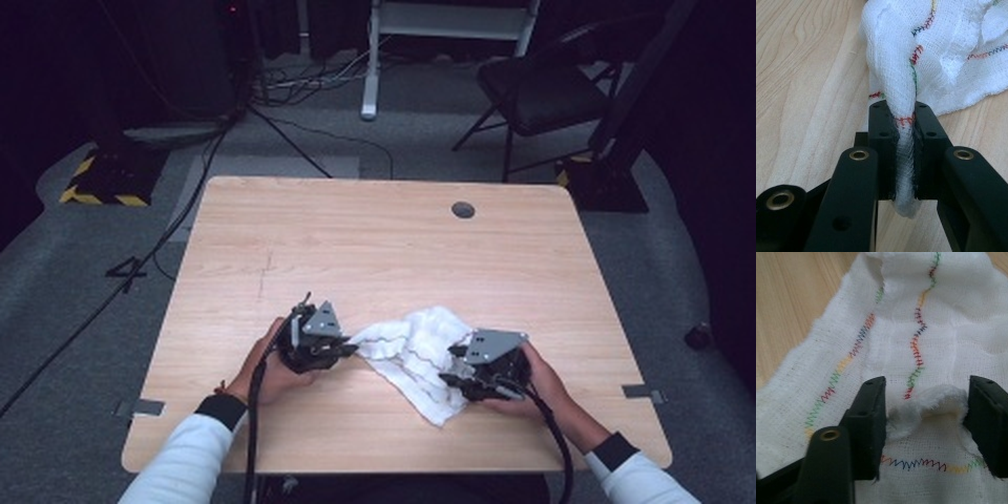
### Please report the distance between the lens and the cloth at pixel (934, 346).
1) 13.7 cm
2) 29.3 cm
1

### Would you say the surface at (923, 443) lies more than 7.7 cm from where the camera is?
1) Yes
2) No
1

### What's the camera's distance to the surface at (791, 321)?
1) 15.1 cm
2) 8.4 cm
1

